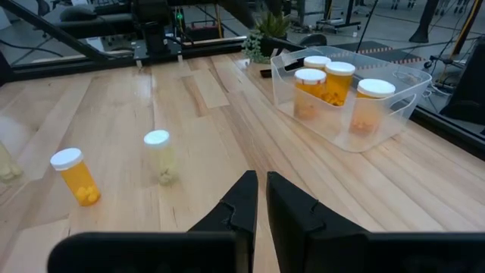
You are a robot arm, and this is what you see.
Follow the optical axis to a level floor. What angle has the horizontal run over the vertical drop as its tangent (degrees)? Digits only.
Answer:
55
